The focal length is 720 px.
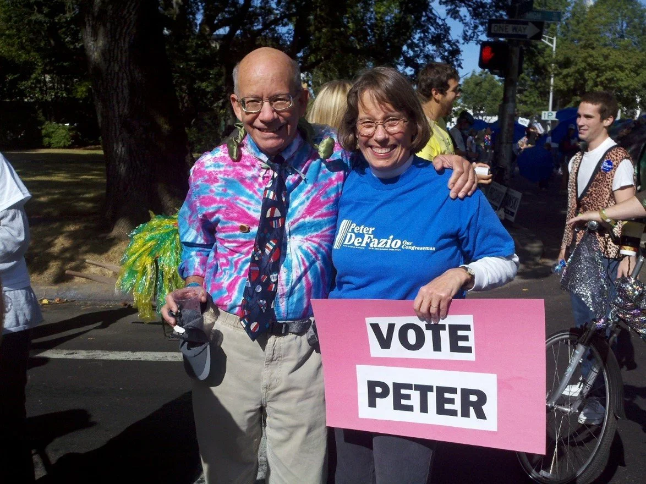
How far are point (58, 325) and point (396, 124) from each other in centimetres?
560

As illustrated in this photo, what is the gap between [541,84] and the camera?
5331cm

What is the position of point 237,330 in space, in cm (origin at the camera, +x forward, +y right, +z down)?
(255, -30, 31)

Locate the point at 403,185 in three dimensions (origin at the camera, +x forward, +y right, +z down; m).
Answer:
(2.47, 0.28, -0.19)

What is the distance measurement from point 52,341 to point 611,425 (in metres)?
4.86

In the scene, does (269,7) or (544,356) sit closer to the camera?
(544,356)

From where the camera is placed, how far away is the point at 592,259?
11.7 feet

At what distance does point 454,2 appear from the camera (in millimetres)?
19312

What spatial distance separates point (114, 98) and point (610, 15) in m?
56.7

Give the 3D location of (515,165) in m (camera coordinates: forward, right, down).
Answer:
(31.78, 8.51, -3.37)

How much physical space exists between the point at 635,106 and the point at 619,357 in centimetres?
5070

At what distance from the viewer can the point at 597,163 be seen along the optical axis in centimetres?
445

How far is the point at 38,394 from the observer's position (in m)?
5.17

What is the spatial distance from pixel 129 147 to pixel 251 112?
7.47 metres

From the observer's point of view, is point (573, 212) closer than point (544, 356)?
No

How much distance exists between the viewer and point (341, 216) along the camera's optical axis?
2557 millimetres

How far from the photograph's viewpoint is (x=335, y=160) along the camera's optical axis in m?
2.63

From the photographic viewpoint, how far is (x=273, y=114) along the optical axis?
2453 millimetres

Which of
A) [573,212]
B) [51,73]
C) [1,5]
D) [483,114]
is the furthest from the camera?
[483,114]

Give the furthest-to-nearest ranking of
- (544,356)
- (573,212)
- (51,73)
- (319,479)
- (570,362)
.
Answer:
1. (51,73)
2. (573,212)
3. (570,362)
4. (319,479)
5. (544,356)

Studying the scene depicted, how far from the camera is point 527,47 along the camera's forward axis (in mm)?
17844

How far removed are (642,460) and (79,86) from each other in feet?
114

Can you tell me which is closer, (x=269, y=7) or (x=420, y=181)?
(x=420, y=181)
